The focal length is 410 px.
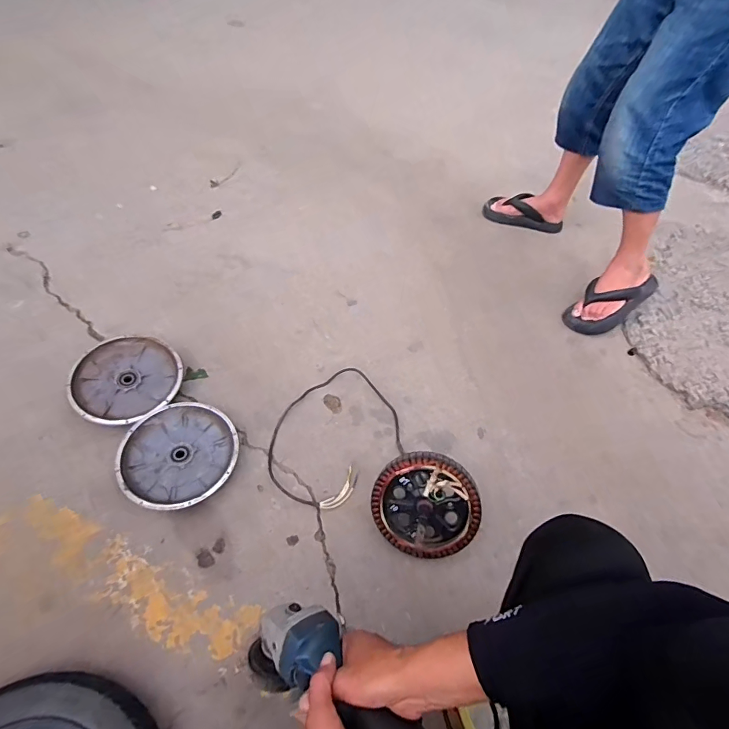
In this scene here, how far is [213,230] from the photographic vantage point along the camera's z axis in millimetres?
1245

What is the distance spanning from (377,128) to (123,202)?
101.9 cm

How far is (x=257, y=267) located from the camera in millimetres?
1168

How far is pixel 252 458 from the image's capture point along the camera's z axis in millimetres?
838

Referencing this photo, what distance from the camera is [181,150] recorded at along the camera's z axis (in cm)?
154.0

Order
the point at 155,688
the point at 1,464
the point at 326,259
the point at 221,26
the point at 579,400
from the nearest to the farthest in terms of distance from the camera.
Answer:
the point at 155,688
the point at 1,464
the point at 579,400
the point at 326,259
the point at 221,26

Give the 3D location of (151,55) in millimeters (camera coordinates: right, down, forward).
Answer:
(-1041, -1510, 2041)

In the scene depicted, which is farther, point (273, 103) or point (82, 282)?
point (273, 103)

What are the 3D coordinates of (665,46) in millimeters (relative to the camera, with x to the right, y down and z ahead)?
(580, -612, 797)

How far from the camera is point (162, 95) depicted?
1.709 metres

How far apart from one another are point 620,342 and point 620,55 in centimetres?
70.7

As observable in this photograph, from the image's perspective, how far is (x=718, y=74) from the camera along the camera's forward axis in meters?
0.815

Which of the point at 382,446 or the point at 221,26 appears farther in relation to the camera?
the point at 221,26

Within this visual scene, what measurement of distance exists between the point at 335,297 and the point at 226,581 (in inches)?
28.62

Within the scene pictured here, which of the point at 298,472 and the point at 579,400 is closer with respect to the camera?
the point at 298,472

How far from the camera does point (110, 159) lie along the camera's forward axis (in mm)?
1499

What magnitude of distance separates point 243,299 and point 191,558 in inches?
25.22

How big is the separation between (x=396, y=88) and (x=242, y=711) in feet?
7.698

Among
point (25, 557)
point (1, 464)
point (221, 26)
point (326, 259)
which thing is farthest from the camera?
point (221, 26)

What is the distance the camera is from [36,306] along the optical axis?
3.336ft

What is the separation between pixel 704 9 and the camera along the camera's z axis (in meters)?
0.745

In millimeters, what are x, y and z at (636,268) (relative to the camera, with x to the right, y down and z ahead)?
(713, -251, 1083)

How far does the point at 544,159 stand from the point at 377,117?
717 millimetres
